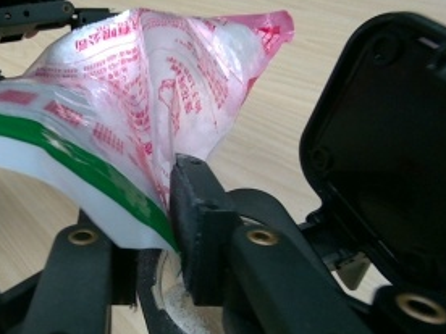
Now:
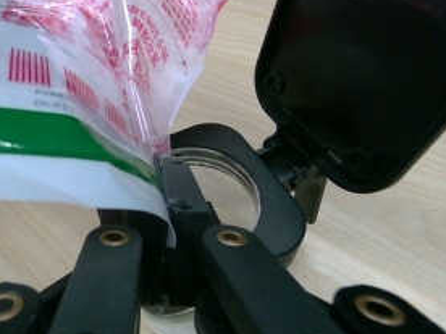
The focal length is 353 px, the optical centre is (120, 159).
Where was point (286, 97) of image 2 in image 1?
[333, 174]
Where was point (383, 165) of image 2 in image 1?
[444, 275]
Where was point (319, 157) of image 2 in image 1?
[368, 245]
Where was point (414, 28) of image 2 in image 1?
out of view
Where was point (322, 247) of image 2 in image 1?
hidden
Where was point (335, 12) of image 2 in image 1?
[394, 106]
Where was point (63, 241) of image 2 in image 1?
hidden
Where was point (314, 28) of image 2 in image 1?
[368, 115]
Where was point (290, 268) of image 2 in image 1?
hidden
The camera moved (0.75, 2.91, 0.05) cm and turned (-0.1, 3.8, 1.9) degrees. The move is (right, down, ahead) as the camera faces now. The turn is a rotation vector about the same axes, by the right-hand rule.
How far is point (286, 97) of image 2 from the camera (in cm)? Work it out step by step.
Match in image 1: (333, 174)
Lens distortion: small
Without the rotation = (333, 174) rotated by (0.1, -3.8, -1.9) degrees = (303, 166)
Shift in y = 166 - 97 = 69 px
Pixels from centre = 166 - 159 = 7 px
Depth = (focal length * move down - pixels from centre * move ahead) / shift = (353 * 2.91 - 7 * 0.05) / 69 = (1027.23 - 0.35) / 69 = 1026.88 / 69 = 14.9 cm
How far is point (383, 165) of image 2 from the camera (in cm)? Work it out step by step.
Match in image 1: (444, 275)
Lens distortion: small
Without the rotation = (444, 275) rotated by (0.1, -3.8, -1.9) degrees = (406, 258)
Shift in y = 258 - 165 = 93 px
Pixels from centre = 258 - 159 = 99 px
Depth = (focal length * move down - pixels from centre * move ahead) / shift = (353 * 2.91 - 99 * 0.05) / 93 = (1027.23 - 4.95) / 93 = 1022.28 / 93 = 11.0 cm
